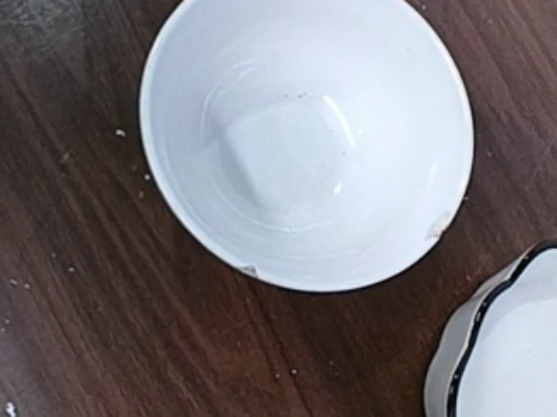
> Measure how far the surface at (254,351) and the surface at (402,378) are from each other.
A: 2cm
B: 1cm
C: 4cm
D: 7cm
D: 7cm
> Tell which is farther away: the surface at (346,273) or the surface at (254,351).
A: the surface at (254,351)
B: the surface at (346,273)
A: the surface at (254,351)
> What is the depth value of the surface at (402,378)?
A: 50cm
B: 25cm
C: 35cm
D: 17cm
B: 25cm
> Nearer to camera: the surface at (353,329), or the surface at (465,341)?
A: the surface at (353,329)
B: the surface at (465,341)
B: the surface at (465,341)
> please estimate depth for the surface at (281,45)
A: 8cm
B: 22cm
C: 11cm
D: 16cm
B: 22cm
